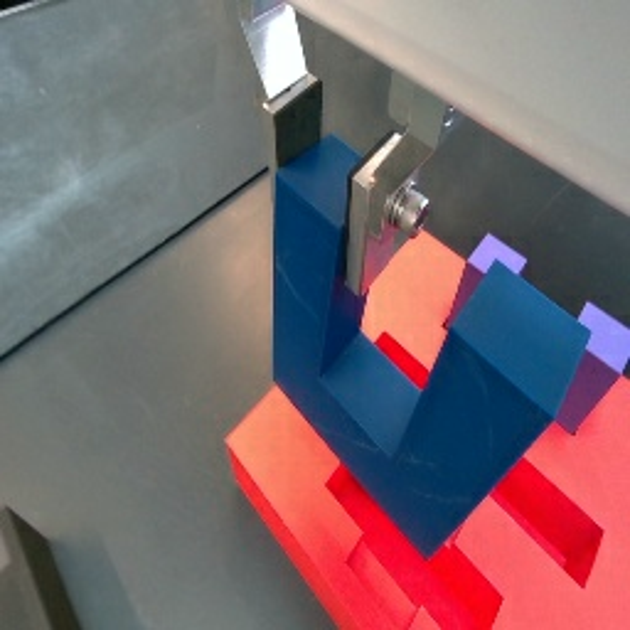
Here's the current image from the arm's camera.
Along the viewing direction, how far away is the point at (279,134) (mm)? 129 mm
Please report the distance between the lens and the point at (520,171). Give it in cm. 35.8 cm
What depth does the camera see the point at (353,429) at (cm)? 17.0 cm
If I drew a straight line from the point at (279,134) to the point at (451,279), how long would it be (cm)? 24.1 cm
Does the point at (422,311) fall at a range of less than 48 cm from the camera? yes
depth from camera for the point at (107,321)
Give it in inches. 14.7 in
